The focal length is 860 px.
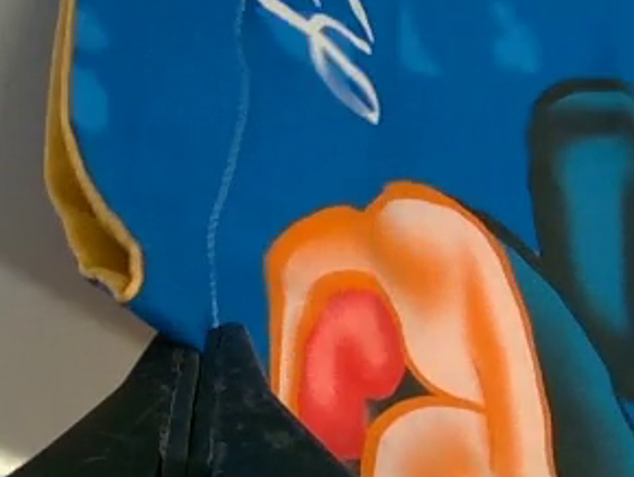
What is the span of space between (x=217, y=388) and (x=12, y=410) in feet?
0.468

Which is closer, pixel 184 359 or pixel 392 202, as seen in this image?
pixel 184 359

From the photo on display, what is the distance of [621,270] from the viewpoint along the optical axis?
41.1 centimetres

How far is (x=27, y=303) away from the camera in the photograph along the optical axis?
23.4 centimetres

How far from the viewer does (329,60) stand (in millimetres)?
276

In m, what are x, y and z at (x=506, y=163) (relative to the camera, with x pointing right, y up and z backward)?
(0.076, 0.031, -0.356)

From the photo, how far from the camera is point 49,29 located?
24.8 cm

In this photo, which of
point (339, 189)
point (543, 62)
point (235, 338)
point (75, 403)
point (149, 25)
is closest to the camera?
point (235, 338)

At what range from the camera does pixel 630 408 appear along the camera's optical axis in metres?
0.391

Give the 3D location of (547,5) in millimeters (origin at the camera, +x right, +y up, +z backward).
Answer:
(107, 109, -409)

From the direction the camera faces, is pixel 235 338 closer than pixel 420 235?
Yes

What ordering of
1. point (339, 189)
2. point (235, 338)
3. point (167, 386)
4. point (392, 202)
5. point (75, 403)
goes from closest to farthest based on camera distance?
point (167, 386), point (235, 338), point (75, 403), point (339, 189), point (392, 202)

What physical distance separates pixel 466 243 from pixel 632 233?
0.475 feet

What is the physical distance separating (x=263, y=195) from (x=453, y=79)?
13.1cm

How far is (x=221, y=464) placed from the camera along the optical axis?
8.3 centimetres

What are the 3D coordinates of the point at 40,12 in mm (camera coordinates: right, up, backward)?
(-82, 67, -247)

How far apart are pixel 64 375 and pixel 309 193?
3.50 inches

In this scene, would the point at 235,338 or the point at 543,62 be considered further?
the point at 543,62

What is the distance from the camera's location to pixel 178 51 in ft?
0.721

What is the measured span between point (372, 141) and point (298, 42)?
0.045 m

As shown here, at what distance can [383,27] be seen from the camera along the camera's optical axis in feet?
1.005

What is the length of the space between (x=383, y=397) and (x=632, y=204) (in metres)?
0.225

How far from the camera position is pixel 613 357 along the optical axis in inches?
15.35
